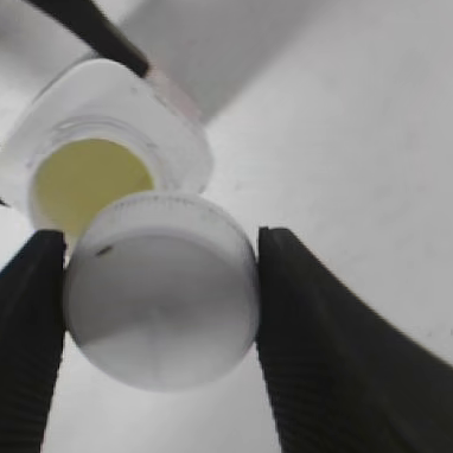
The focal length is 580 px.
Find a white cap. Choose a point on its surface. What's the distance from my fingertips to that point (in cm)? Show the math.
Where the fingertips would meet: at (163, 273), depth ≈ 12.1 cm
White cap: at (161, 288), depth ≈ 11.4 cm
Ahead = object depth - fingertip depth = 11.4 - 12.1 = -0.7 cm
Right of the fingertips ≈ 0.0 cm
Down from the fingertips ≈ 0.1 cm
Total distance = √(ahead² + right² + down²) = √((-0.7)² + 0.0² + 0.1²) = 0.7 cm
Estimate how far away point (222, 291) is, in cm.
11.3
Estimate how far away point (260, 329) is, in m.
0.114
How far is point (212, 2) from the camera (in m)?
0.255
